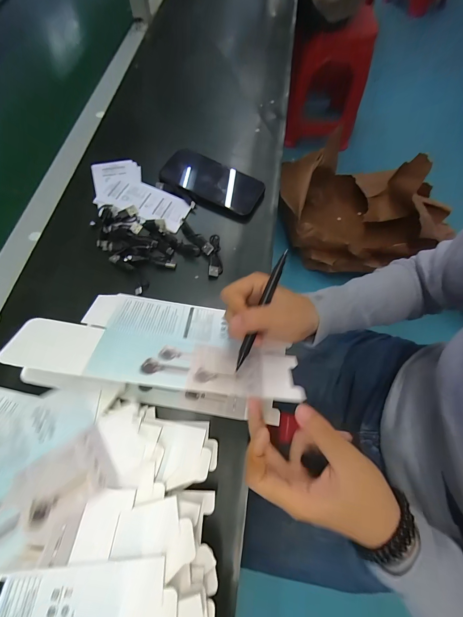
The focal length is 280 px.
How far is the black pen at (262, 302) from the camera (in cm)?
26.2
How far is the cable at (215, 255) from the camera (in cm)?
37.0
